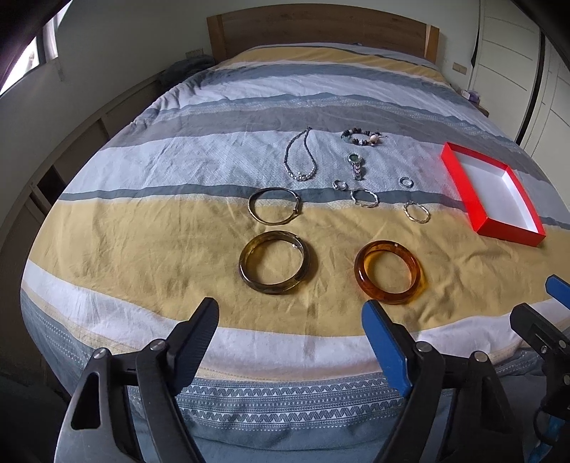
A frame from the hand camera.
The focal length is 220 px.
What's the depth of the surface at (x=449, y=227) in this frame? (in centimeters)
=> Close to 24.5 centimeters.
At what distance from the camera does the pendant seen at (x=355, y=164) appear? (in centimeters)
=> Approximately 32.6 centimeters.
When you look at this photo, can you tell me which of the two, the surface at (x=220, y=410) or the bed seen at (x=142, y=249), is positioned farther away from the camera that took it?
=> It's the bed seen at (x=142, y=249).
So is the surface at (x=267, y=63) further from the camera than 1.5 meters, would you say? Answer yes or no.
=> no
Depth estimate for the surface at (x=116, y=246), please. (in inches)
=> 9.8 inches or so.
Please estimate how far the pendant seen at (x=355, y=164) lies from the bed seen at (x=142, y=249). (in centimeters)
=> I get 34.1 centimeters.
